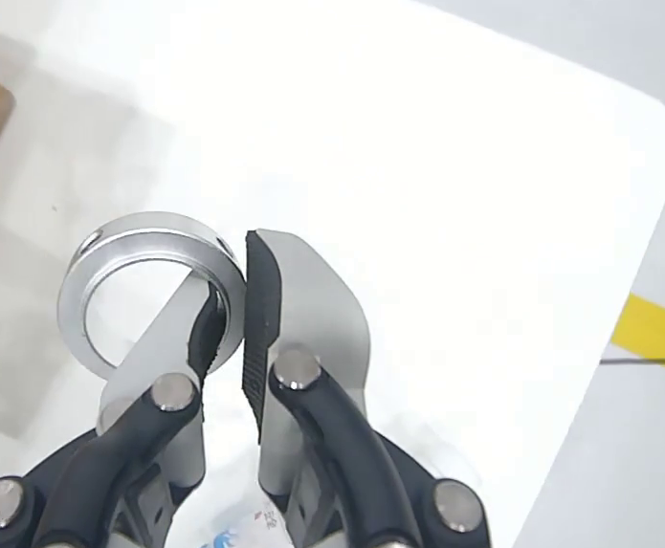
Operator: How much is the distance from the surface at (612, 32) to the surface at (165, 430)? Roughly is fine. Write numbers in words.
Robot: one hundred twelve centimetres
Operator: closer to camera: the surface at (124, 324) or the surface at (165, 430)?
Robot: the surface at (165, 430)
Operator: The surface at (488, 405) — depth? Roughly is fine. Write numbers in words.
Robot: twenty-eight centimetres
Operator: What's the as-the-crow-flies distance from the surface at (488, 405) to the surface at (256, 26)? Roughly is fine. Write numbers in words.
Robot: twenty-six centimetres
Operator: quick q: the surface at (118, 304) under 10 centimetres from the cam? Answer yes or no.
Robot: no
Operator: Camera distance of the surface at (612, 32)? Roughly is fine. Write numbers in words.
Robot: ninety-three centimetres
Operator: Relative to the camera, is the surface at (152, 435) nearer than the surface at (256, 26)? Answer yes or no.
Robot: yes
